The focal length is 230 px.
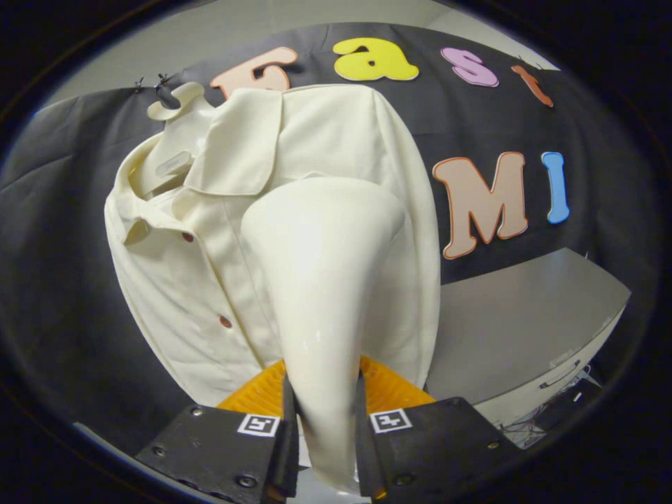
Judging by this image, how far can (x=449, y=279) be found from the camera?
2.207 ft

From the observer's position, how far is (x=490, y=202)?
0.554m

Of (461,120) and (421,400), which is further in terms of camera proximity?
(461,120)

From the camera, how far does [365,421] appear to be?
6.1 cm

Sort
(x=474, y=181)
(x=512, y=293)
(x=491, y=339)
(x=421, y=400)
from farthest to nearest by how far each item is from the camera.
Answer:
(x=474, y=181), (x=512, y=293), (x=491, y=339), (x=421, y=400)

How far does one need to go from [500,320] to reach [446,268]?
0.345m

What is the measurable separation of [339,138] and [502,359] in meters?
0.407

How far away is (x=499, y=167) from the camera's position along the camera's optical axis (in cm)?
50.6

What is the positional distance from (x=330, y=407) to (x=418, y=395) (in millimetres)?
44

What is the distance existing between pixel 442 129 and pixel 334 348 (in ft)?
2.198

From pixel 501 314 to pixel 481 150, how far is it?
52.1cm

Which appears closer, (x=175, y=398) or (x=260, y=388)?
(x=260, y=388)

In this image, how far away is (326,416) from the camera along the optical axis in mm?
85

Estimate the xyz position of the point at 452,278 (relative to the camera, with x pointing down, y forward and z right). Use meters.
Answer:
(0.100, 0.671, 0.386)

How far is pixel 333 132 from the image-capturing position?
0.602ft

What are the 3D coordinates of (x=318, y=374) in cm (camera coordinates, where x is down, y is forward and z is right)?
(6.7, 9.2, -0.8)

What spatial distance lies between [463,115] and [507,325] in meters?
0.645

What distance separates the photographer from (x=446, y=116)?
47.2 cm

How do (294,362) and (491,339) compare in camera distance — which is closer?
(294,362)

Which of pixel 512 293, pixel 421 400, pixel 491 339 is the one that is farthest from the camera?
pixel 512 293

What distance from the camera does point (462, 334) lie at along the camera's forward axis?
0.331 m

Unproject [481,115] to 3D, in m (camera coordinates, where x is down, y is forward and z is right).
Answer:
(-0.488, 0.446, 0.456)

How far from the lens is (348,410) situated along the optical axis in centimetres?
8.8
